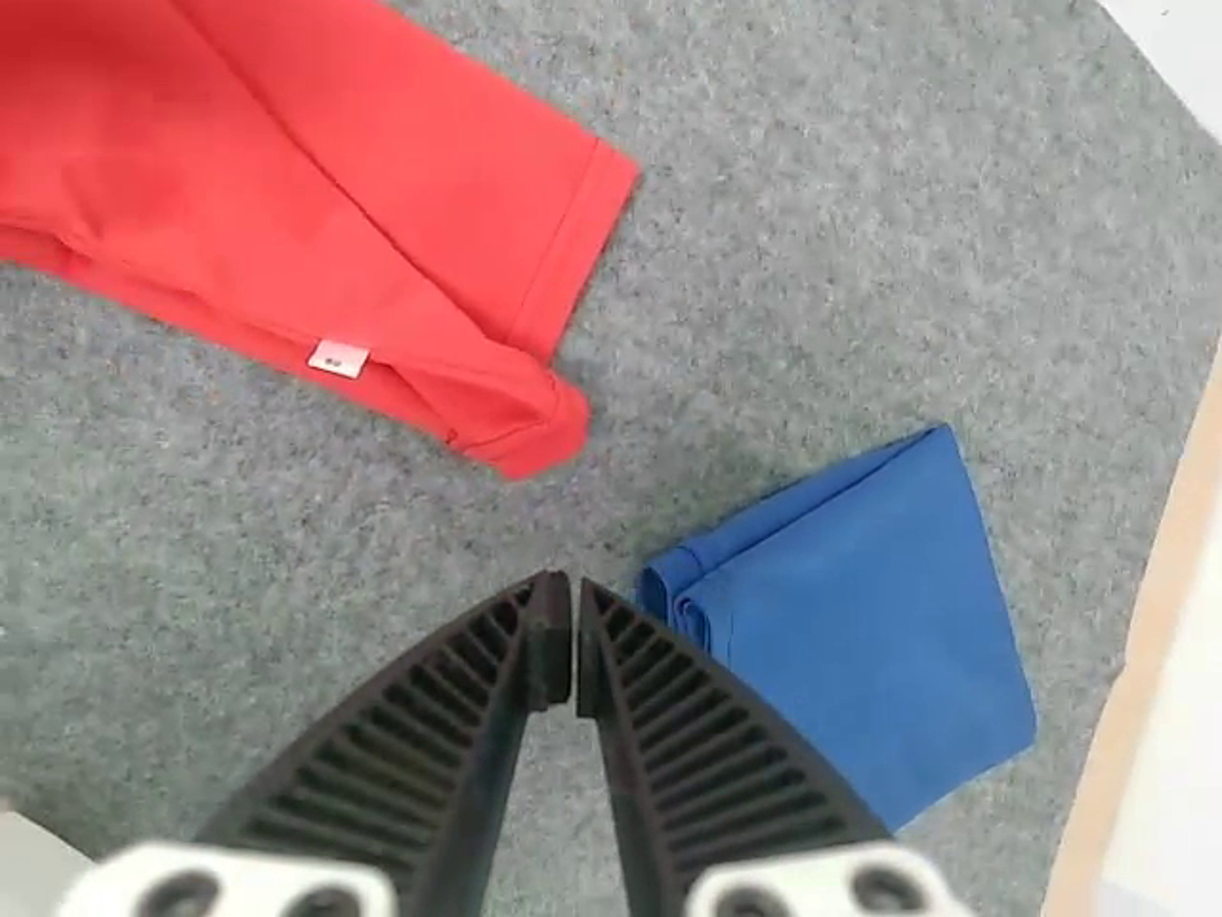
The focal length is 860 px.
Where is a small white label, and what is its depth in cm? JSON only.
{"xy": [338, 356], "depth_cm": 28.1}
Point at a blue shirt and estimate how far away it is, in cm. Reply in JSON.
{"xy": [860, 631], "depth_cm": 36.5}
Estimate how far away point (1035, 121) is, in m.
0.434
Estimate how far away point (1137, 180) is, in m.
0.468
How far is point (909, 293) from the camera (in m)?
0.400
